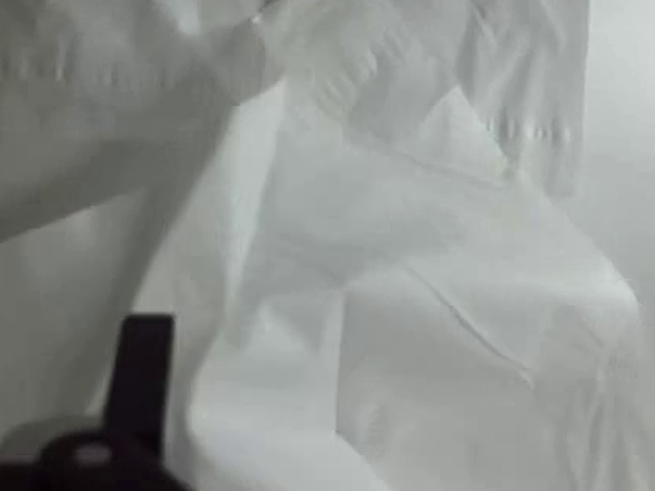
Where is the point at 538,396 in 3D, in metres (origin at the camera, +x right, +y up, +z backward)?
(0.060, -0.044, -0.335)

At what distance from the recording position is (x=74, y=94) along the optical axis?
0.300 metres

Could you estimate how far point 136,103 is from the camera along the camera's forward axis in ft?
0.999

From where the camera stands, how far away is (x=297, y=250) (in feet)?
0.990

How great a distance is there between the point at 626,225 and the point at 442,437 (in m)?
0.089

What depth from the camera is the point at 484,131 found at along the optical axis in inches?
13.41

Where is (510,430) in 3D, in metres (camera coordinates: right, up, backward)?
(0.052, -0.053, -0.335)

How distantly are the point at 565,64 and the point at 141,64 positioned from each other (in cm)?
12.9

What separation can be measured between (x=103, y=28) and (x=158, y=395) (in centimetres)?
18.6

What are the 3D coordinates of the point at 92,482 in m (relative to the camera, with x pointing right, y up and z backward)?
(-0.024, -0.024, -0.114)

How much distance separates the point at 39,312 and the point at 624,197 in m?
0.183

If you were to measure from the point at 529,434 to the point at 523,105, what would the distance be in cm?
9.7

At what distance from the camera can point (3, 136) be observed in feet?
0.970

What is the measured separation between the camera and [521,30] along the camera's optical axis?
0.346m

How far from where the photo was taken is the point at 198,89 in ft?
1.017

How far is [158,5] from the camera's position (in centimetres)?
30.6

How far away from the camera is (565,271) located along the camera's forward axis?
33.6 centimetres
